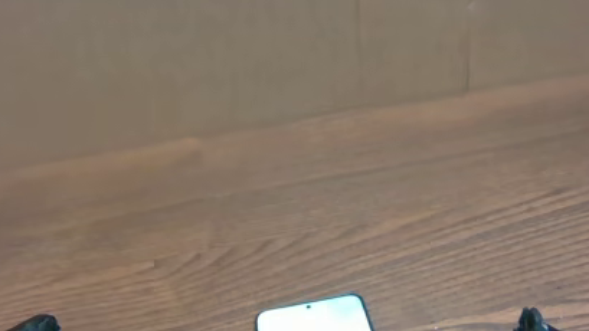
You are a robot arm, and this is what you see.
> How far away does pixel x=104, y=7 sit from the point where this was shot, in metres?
0.548 metres
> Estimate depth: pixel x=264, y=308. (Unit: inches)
13.2 inches
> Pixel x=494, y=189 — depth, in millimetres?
431 millimetres
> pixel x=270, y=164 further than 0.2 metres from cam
Yes
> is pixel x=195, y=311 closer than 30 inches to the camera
Yes
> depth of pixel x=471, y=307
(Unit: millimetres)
312 millimetres
